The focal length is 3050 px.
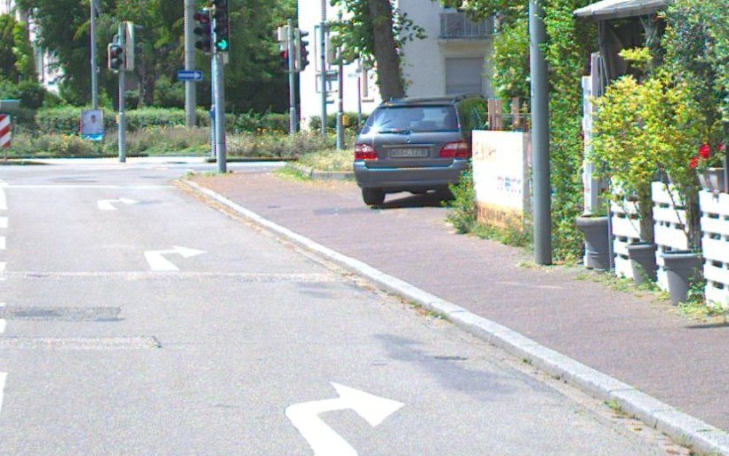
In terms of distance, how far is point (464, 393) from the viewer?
16609 mm

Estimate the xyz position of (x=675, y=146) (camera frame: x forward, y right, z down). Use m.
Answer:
(21.67, 2.21, -0.58)

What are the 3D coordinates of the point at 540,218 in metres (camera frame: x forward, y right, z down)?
(30.75, 1.79, -0.10)

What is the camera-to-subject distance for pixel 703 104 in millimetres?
21529

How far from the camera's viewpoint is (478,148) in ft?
135

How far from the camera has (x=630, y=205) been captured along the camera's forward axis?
2360 centimetres

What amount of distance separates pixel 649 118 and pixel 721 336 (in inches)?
171

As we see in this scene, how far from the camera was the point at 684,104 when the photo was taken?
2167 cm

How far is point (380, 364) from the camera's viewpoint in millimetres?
18312

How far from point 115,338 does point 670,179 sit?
17.2 feet

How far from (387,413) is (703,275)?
645cm

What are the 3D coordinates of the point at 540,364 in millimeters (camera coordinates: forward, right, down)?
(18738, 1084, 837)

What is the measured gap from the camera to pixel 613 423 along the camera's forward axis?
50.0 ft

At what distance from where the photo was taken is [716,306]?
70.4 ft

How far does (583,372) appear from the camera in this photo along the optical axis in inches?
707
